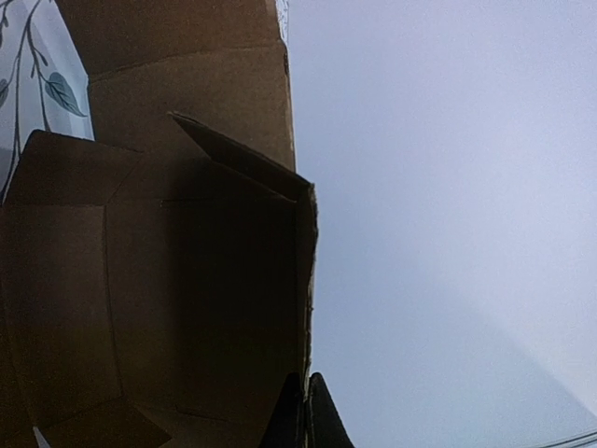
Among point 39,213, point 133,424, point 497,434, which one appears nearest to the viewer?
point 39,213

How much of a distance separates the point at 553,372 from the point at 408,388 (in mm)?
360

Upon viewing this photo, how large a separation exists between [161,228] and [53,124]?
0.256 feet

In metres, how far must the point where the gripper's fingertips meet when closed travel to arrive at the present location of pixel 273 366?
0.039

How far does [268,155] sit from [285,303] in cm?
6.1

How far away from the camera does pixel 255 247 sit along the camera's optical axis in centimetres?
13.1

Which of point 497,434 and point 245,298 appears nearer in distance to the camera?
point 245,298

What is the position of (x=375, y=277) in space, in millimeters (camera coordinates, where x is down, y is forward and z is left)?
(105, 583, -142)

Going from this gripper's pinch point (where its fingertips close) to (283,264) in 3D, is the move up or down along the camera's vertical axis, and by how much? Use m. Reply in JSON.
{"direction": "up", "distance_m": 0.035}

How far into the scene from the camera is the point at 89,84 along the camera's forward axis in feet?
0.419

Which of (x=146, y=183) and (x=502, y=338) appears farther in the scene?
(x=502, y=338)

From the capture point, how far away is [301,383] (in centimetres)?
8.4

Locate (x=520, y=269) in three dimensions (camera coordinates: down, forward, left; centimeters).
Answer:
(9.4, 52.6, -44.2)

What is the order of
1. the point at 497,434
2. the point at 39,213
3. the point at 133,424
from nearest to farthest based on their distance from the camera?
the point at 39,213 → the point at 133,424 → the point at 497,434

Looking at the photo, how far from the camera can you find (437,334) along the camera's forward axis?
562mm

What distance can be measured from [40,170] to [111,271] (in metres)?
0.063

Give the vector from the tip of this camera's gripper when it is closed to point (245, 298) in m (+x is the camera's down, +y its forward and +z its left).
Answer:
(-0.020, 0.038, 0.024)

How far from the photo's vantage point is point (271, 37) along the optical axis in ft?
0.363

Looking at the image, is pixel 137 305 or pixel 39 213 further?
pixel 137 305

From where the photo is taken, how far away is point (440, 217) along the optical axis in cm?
55.7

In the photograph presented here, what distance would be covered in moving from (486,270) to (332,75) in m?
0.489

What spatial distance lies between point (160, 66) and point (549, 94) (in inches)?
28.99

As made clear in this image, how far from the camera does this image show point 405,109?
0.563 m

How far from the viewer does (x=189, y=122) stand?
120 mm

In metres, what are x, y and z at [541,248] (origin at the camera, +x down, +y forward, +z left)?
(0.054, 0.516, -0.490)

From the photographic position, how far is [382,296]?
58.1 centimetres

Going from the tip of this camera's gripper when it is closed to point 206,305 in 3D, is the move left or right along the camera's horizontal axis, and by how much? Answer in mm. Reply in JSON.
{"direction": "left", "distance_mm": 43}
